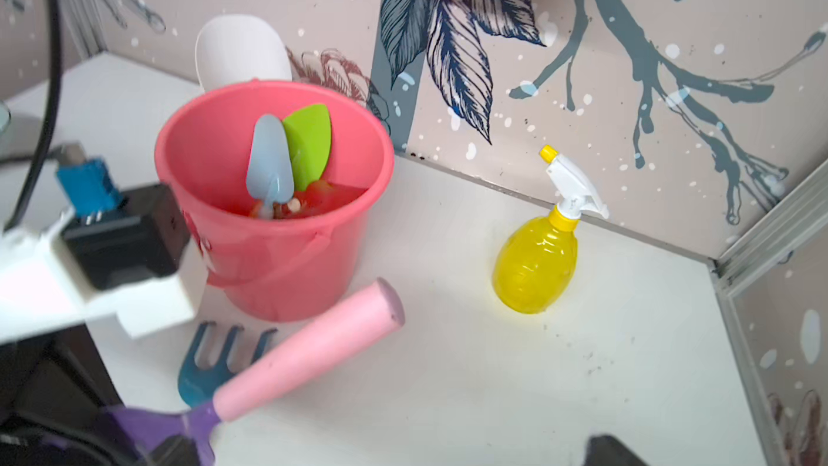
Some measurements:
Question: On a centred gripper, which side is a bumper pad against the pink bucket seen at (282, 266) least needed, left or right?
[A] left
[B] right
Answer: [B]

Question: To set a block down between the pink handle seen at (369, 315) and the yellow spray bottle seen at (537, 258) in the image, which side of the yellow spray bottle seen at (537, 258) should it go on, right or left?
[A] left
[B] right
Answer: [A]

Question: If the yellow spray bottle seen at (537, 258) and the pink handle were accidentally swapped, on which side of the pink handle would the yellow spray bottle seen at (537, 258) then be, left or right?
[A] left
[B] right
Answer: [A]

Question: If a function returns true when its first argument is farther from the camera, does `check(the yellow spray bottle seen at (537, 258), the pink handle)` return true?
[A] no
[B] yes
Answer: [B]

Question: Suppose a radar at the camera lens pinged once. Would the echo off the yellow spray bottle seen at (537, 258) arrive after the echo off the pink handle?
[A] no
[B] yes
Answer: [B]

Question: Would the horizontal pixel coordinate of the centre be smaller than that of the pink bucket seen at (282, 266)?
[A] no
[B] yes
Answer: [A]

